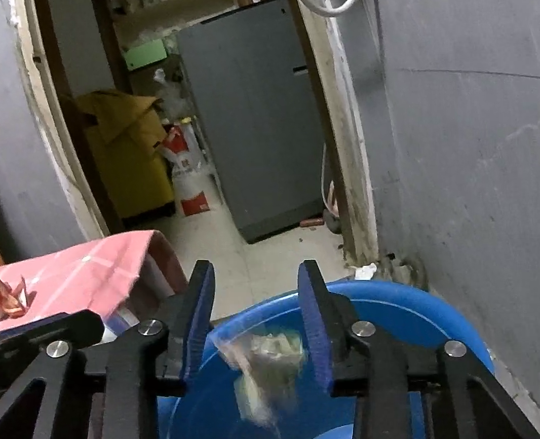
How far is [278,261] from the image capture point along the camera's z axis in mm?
1103

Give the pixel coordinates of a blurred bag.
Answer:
[262,367]

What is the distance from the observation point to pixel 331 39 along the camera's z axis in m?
0.636

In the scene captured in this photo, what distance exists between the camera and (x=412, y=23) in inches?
18.77

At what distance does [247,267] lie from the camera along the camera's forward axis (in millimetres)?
1127

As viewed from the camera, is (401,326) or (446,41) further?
(446,41)

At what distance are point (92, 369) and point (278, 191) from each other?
3.659ft

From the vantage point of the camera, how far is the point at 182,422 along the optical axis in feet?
0.751

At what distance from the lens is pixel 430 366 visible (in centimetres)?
7.0

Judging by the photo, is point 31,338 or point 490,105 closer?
point 31,338

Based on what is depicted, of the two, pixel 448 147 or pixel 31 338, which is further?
pixel 448 147

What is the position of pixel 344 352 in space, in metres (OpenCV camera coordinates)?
(0.020, 0.036, 0.077)

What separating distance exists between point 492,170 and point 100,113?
5.514 feet

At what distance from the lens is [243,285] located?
1.038 m

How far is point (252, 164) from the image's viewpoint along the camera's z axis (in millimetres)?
1100

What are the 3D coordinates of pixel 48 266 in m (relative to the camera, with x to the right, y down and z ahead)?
(-0.285, 0.070, 0.329)

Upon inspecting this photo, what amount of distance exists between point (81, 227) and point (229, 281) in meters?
0.545

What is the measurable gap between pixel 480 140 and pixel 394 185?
14.67 inches
